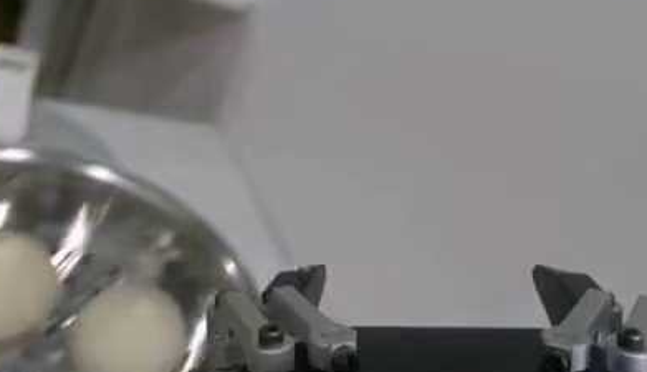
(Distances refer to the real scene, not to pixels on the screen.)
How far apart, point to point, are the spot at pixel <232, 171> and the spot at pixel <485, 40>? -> 42.9 cm
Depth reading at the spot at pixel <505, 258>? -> 54.5 cm
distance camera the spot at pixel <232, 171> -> 83.3 cm
